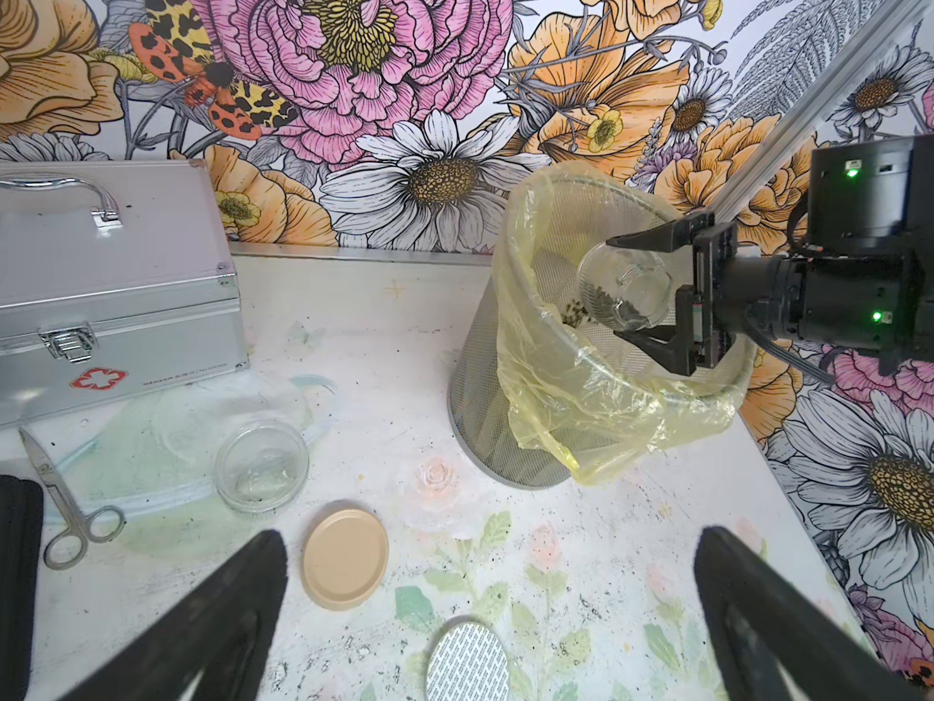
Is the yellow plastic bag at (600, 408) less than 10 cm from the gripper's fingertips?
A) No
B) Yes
A) No
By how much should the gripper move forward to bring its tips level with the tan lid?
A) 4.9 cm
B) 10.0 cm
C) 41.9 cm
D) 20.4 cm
D) 20.4 cm
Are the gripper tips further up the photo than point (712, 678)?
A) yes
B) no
A) yes
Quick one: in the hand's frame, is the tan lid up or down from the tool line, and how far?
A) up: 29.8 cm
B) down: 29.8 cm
B) down: 29.8 cm
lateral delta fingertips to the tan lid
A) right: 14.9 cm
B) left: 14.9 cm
B) left: 14.9 cm
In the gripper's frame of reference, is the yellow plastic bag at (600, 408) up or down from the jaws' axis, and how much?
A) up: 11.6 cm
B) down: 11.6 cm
B) down: 11.6 cm
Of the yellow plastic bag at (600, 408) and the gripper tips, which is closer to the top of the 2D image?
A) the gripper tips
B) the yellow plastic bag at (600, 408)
B) the yellow plastic bag at (600, 408)
